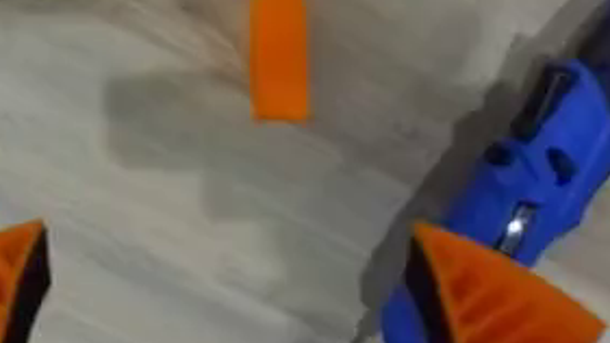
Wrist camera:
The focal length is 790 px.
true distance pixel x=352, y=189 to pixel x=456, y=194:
5.0 centimetres
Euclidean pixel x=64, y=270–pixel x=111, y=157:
6.7 centimetres
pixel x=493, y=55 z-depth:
37.3 centimetres
